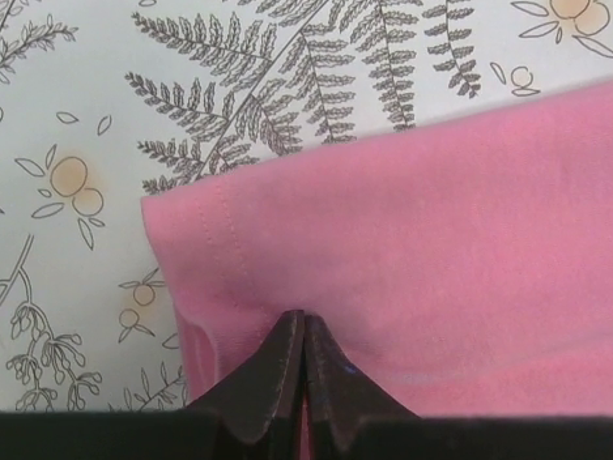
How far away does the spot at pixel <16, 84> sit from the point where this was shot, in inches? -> 6.4 in.
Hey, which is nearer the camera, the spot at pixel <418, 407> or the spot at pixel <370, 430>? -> The spot at pixel <370, 430>.
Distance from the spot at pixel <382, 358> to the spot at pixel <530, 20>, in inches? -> 4.2 in.
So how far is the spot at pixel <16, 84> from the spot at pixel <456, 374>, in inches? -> 6.3 in.
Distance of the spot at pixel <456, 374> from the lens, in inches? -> 5.8 in.
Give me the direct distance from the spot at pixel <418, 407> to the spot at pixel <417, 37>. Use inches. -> 4.2 in.
